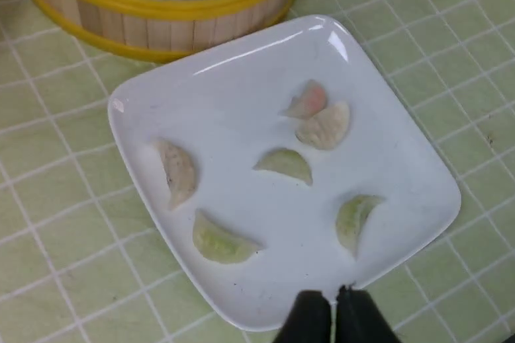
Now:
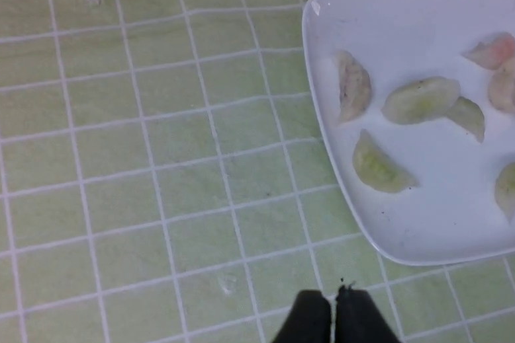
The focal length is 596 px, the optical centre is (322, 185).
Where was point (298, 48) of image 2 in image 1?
[113, 144]
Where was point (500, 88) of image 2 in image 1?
[319, 134]
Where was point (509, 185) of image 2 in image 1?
[346, 225]
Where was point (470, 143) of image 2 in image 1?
[303, 191]
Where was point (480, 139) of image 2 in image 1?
[310, 184]
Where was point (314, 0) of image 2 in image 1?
[115, 98]
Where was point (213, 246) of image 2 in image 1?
out of view
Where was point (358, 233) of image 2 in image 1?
[213, 312]
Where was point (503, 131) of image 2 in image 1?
[331, 173]
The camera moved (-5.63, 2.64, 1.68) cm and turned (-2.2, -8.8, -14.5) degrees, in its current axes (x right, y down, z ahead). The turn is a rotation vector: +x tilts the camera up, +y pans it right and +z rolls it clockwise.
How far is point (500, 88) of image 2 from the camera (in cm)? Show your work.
Match in image 1: (319, 134)
Lens distortion: small
With the camera's turn undone = (319, 134) rotated by (2.2, 8.8, 14.5) degrees = (426, 123)
Shift in x = 426 − 500 = -74 px
Pixels from centre = 426 − 322 = 104 px
Depth = (focal length × move right − pixels from centre × move ahead) ÷ shift = (596 × (-5.63) − 104 × 1.68) ÷ (-74) = (-3355.48 − 174.72) ÷ (-74) = -3530.2 ÷ (-74) = 47.7 cm
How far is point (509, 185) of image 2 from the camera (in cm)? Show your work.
Match in image 1: (346, 225)
Lens distortion: small
With the camera's turn undone = (346, 225) rotated by (2.2, 8.8, 14.5) degrees = (430, 219)
Shift in x = 430 − 509 = -79 px
Pixels from centre = 430 − 322 = 108 px
Depth = (focal length × move right − pixels from centre × move ahead) ÷ shift = (596 × (-5.63) − 108 × 1.68) ÷ (-79) = (-3355.48 − 181.44) ÷ (-79) = -3536.92 ÷ (-79) = 44.8 cm
